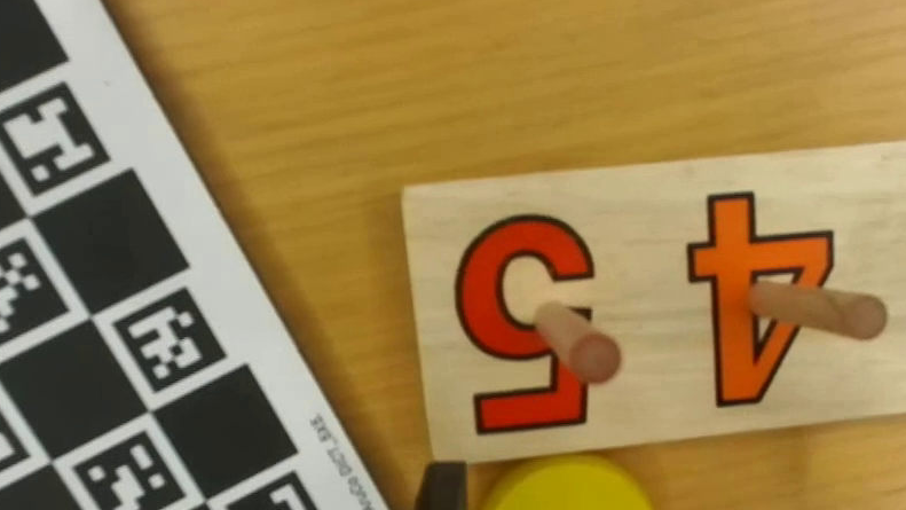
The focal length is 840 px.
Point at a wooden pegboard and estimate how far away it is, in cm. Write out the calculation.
Position in the image: (647, 395)
Edge pixels: (832, 148), (860, 418)
Size in pixels = sqrt((860 - 832)^2 + (418 - 148)^2) = 271 px
Real size: about 5.3 cm
Depth = focal length * real size / size in pixels = 840 * 5.3 / 271 = 16.4 cm
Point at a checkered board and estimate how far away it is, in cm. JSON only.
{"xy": [235, 418], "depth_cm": 16.0}
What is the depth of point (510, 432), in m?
0.162
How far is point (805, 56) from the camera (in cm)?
16.5
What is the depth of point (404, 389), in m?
0.170
